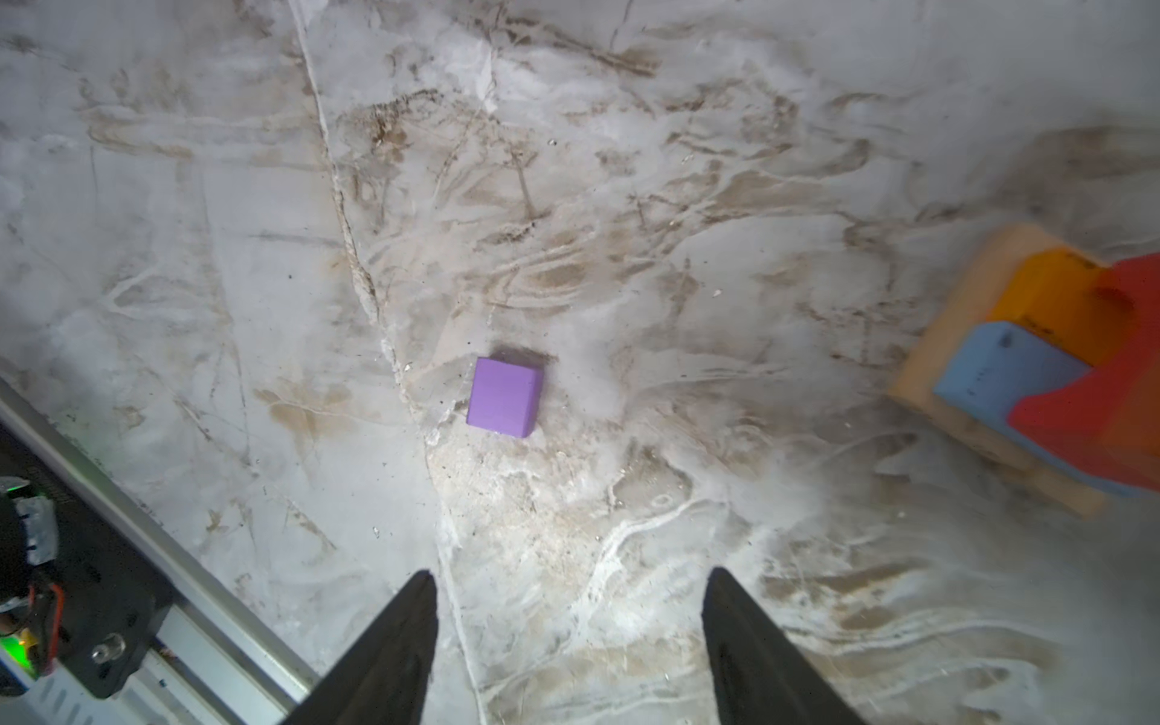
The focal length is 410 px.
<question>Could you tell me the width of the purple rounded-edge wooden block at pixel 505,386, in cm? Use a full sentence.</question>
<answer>The width across the purple rounded-edge wooden block at pixel 505,386 works out to 3.1 centimeters.</answer>
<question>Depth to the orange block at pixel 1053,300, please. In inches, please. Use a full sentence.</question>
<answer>Seen from the camera, the orange block at pixel 1053,300 lies at a depth of 5.4 inches.</answer>
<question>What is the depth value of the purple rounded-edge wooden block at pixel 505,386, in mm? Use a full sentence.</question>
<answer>Along the camera's viewing axis, the purple rounded-edge wooden block at pixel 505,386 is 184 millimeters out.</answer>
